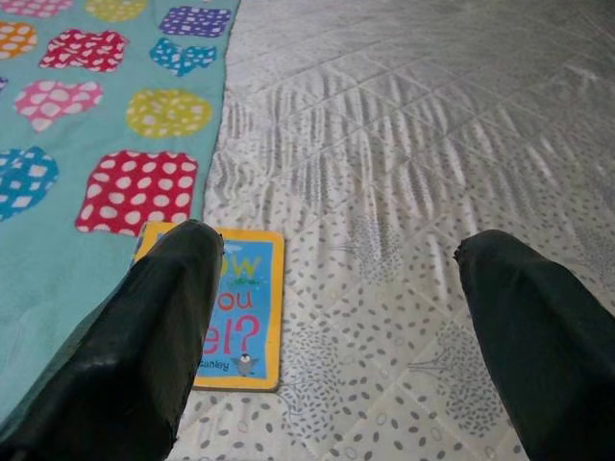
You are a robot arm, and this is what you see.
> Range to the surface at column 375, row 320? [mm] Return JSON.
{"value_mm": 429}
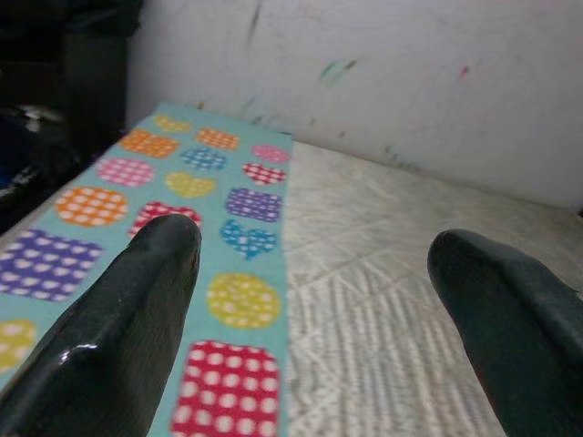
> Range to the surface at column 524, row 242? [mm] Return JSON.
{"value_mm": 1192}
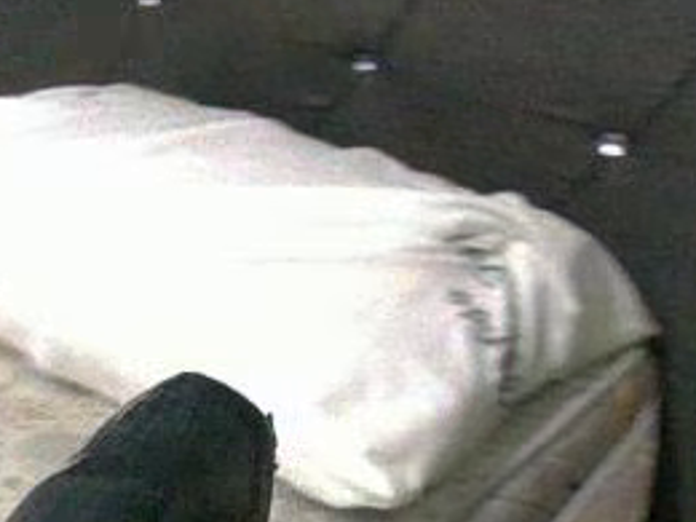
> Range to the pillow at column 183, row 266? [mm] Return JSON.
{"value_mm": 788}
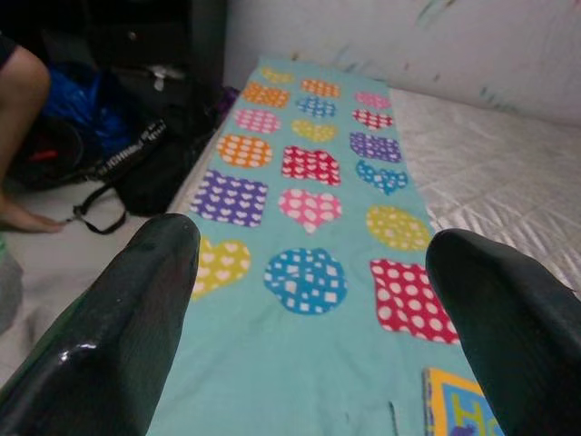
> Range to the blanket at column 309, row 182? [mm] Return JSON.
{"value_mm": 781}
